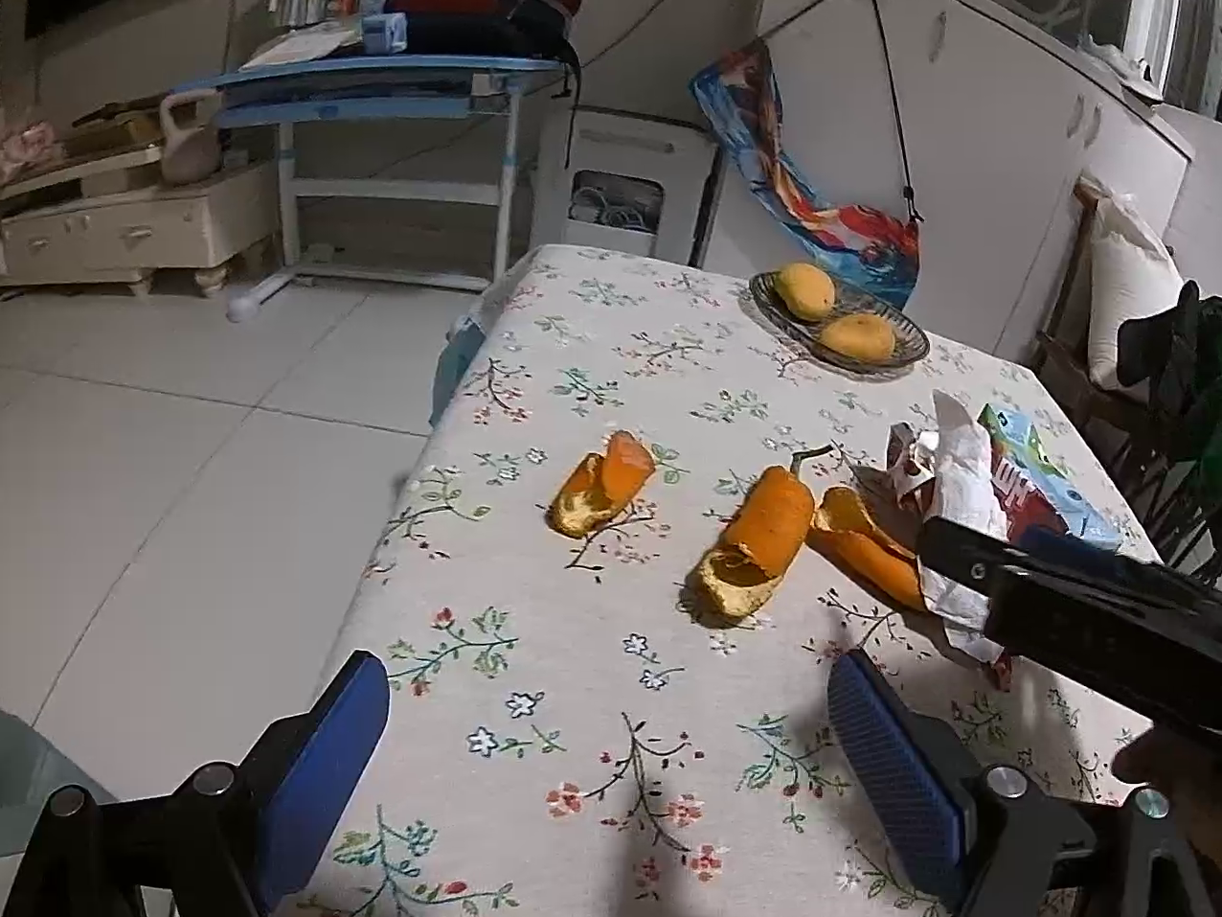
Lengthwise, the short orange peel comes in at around 5 cm.
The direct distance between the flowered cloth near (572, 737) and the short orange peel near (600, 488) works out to 10 cm.
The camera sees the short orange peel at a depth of 23 cm.
